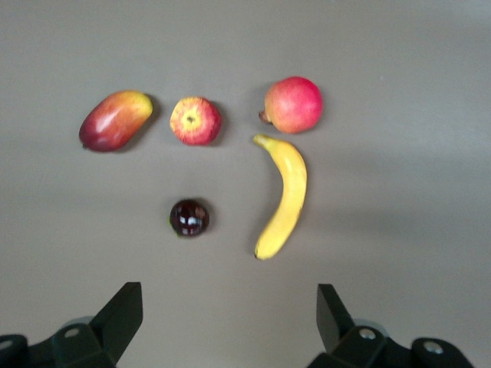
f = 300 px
quick one: does the pinkish-red round fruit at (294, 105) move right or left to get to the apple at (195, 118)? -> left
In terms of the image's left and right, which way does the apple go to reach the banana? -> right
